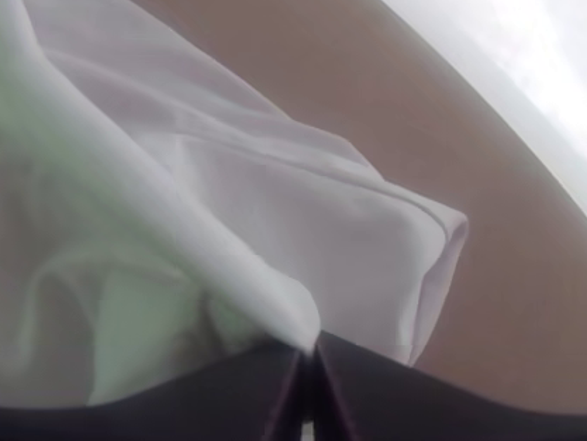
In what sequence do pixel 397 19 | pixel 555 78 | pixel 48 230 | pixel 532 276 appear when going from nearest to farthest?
pixel 48 230 → pixel 532 276 → pixel 397 19 → pixel 555 78

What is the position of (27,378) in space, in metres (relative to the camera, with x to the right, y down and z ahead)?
(-0.140, 0.083, 0.218)

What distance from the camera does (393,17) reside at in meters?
0.35

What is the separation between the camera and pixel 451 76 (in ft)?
1.08

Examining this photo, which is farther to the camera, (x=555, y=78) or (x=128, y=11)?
(x=555, y=78)

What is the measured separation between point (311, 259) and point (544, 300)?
153 mm

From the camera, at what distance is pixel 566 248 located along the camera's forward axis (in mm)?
285

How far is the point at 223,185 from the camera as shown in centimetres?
25.2

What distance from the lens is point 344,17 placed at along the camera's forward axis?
34.7 centimetres

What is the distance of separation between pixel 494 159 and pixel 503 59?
0.994 feet

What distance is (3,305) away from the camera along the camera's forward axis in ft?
0.75

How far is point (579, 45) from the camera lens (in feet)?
1.41

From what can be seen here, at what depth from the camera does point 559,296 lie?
27.3cm

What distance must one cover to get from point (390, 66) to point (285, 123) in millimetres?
103

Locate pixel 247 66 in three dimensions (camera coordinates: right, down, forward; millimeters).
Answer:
(-33, -107, 325)

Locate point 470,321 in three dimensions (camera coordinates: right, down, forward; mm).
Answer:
(103, 60, 266)

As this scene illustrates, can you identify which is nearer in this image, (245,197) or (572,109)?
(245,197)

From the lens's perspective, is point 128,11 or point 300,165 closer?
point 300,165

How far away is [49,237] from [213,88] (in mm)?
132

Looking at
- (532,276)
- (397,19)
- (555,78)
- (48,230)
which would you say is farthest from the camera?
(555,78)

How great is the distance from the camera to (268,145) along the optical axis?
0.27m

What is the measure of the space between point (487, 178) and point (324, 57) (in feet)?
0.46

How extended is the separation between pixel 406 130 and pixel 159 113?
15.8 centimetres
